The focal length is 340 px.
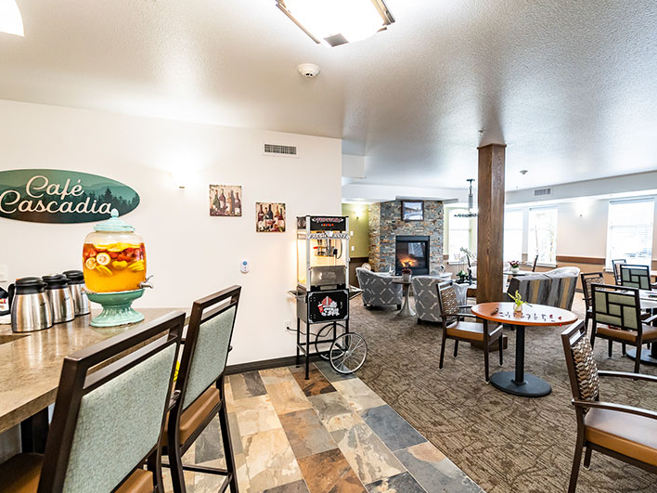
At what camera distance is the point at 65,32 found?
7.11 feet

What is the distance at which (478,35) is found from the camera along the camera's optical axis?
2003 mm

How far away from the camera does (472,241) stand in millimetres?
10771

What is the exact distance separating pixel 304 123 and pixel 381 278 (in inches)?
156

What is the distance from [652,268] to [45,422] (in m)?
9.95

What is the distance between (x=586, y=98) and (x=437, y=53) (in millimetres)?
1737

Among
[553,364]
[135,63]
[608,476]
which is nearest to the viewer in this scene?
[608,476]

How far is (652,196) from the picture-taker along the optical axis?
6.87 metres

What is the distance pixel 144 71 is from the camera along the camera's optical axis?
2.63 m

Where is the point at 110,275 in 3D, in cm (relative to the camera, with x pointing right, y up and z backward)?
(-96, -13, -159)

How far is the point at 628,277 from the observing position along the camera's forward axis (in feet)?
17.1

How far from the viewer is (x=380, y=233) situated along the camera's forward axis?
9.25m

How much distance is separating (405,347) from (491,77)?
3444mm

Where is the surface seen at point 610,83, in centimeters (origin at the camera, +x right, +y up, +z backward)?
(230, 133, -254)

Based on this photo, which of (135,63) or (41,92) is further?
(41,92)

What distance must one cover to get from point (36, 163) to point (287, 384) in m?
3.11

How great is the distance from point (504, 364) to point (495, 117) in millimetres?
2802

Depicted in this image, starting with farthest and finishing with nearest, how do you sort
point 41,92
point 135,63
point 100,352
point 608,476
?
point 41,92
point 135,63
point 608,476
point 100,352

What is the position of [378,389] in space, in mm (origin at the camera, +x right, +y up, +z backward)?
(521, -1452, -3342)

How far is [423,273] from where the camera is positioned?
377 inches

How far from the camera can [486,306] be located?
350 cm

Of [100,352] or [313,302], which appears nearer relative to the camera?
[100,352]

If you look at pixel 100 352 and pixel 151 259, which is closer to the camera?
pixel 100 352
